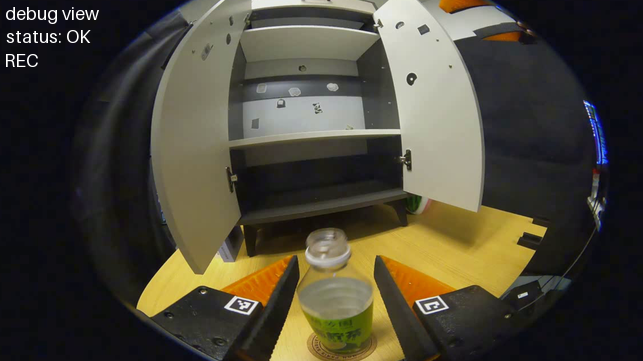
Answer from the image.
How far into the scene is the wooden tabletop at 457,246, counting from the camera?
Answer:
roughly 13.2 inches
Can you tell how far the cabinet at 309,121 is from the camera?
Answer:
roughly 25.6 inches
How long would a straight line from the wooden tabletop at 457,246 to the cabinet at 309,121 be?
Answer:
roughly 26.3 inches
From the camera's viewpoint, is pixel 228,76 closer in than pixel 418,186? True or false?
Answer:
true
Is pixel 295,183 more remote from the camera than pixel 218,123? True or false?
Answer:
true
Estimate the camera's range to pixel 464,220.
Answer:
roughly 17.4 inches
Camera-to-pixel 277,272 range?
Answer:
roughly 4.4 inches
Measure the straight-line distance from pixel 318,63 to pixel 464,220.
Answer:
roughly 34.3 inches
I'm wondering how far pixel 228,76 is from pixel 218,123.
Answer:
roughly 6.0 inches
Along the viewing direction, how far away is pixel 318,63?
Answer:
roughly 24.1 inches
